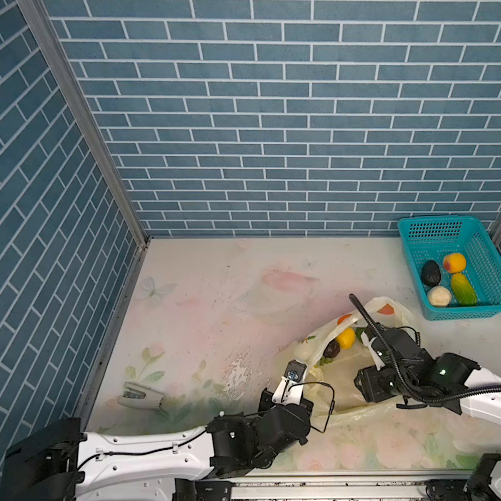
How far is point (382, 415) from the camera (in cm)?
73.8
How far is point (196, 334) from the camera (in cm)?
101.3
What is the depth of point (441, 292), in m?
1.027
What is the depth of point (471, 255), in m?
1.164
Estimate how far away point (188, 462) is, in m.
0.518
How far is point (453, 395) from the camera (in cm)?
55.5
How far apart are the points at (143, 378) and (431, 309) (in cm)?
74.9
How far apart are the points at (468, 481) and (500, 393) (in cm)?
27.8
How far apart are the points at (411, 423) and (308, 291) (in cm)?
45.1
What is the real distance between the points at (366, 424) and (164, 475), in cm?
48.2
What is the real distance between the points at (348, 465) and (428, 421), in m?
0.215
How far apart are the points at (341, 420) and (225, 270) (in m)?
0.604
